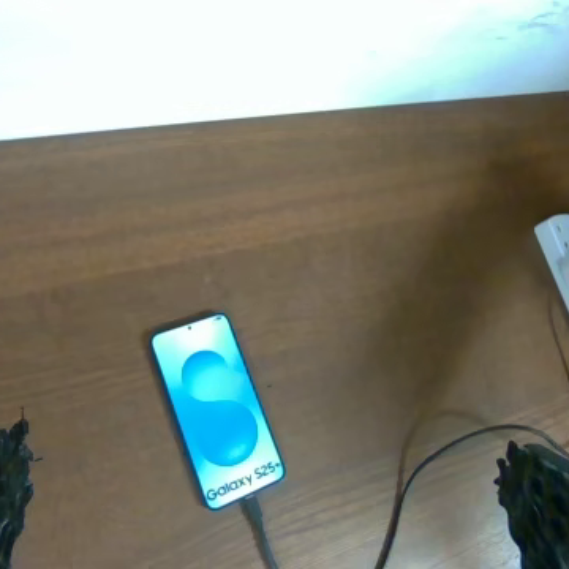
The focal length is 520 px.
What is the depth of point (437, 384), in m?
0.538
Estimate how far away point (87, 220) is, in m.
0.475
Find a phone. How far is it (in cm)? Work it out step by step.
Pixel: (234, 457)
Endpoints: (186, 323), (248, 495)
Size in the image = sqrt((248 - 186)^2 + (495 - 323)^2) = 183 px
Real size: about 15.7 cm
Depth = focal length * real size / size in the image = 520 * 15.7 / 183 = 44.6 cm
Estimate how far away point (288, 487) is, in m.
0.457
